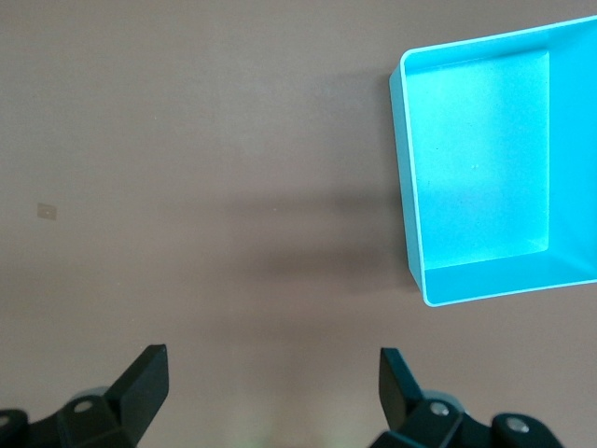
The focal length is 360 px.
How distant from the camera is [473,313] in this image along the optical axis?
0.594m

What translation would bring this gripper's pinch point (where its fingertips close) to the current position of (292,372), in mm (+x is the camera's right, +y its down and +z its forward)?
(-4, 194, 456)

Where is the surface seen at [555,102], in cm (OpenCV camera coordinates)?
(36.1, -17.5, 50.6)

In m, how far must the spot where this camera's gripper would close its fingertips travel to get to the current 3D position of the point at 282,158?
0.408

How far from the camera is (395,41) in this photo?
0.502m

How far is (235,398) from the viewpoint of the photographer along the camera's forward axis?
24.90 inches

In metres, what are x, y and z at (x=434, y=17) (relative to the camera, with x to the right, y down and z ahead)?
(0.185, -0.288, 0.495)

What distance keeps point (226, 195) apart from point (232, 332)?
23.1 cm

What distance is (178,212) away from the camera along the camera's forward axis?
558 mm

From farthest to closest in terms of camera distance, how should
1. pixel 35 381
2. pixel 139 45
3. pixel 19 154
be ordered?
pixel 35 381, pixel 19 154, pixel 139 45

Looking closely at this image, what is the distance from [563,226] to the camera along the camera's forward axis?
52.5cm

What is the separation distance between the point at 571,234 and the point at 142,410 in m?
0.591

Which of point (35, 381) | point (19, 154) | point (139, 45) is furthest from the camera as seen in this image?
point (35, 381)

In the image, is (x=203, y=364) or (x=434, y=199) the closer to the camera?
(x=434, y=199)

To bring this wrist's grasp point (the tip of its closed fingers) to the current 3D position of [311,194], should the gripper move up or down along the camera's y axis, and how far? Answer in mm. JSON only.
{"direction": "up", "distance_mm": 107}

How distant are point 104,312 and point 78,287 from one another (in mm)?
58

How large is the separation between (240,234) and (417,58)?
348 millimetres

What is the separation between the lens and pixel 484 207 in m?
0.551

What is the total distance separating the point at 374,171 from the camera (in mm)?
543

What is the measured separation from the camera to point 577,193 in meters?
0.492

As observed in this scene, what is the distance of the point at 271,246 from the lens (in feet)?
1.869

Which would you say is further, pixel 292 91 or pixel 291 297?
pixel 291 297

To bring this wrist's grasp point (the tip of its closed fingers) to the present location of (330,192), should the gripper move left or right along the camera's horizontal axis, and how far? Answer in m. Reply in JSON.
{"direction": "right", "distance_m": 0.056}

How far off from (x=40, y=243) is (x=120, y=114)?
0.814 feet

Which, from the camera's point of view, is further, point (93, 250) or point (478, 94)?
point (93, 250)

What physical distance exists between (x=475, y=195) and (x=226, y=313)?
0.436m

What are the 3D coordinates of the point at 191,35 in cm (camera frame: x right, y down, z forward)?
(-15.3, -26.6, 50.2)
